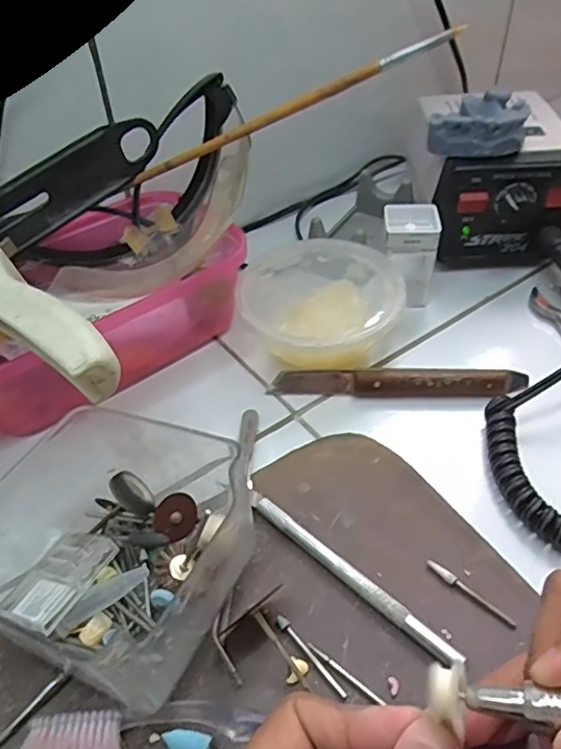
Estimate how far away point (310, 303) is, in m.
0.362
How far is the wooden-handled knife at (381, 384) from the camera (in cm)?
35.5
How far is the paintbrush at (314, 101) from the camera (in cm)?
32.7
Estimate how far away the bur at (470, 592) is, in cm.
26.6
